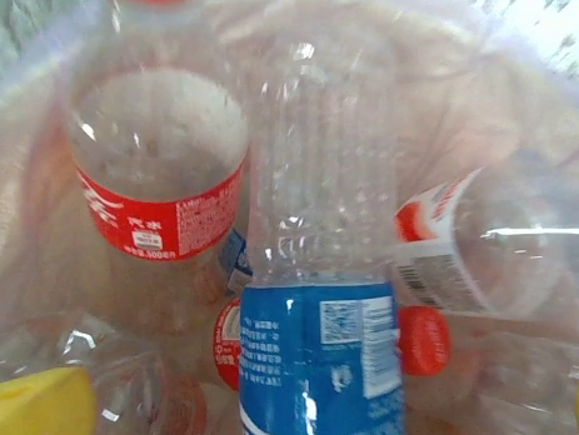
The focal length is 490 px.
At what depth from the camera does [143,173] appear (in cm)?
16.3

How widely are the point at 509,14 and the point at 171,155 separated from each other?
366 millimetres

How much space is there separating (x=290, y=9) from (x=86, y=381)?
16.2 centimetres

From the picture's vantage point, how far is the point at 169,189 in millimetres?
166

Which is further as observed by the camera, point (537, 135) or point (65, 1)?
point (65, 1)

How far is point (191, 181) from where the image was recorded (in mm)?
168

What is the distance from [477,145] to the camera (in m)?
0.268

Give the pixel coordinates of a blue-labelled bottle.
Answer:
(320, 379)

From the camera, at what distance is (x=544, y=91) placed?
227mm

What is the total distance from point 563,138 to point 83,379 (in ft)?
0.756

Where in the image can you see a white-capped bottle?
[505,248]

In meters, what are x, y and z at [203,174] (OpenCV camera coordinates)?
(-0.029, -0.015, 0.169)

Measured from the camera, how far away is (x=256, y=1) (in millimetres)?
193

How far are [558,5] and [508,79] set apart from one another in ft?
0.637

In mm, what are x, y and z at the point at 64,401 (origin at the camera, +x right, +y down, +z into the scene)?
(-39, 32, 89)

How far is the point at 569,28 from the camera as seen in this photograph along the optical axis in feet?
1.217

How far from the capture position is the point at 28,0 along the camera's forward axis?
0.559m

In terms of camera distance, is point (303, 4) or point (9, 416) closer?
point (9, 416)

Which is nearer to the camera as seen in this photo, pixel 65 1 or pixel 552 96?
pixel 552 96
